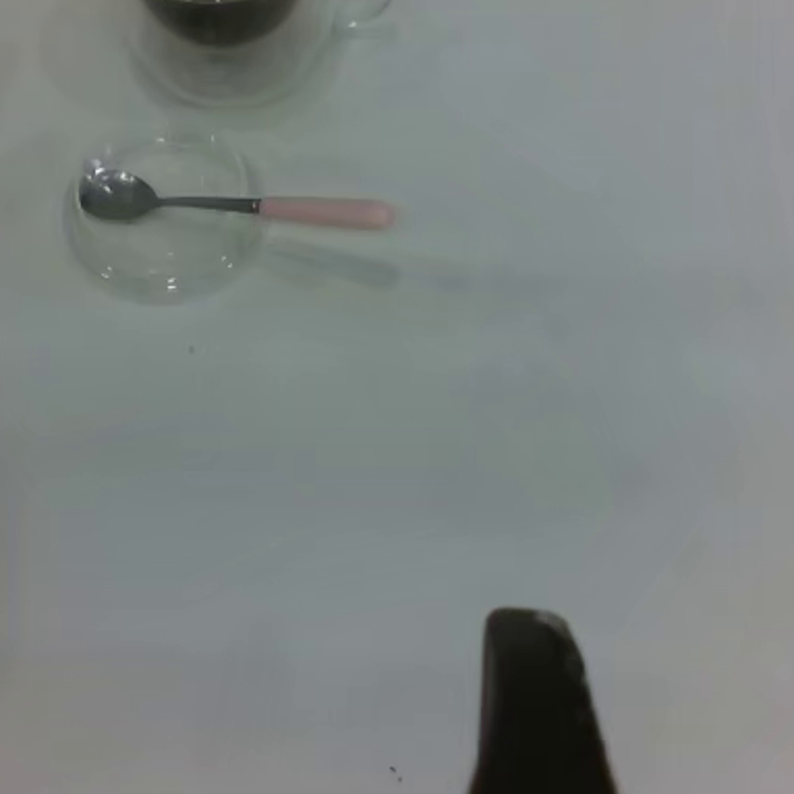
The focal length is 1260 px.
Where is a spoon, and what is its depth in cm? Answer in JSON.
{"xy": [115, 195], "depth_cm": 54.3}
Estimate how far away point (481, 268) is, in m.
0.525
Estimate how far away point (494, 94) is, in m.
0.567
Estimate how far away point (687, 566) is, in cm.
46.6
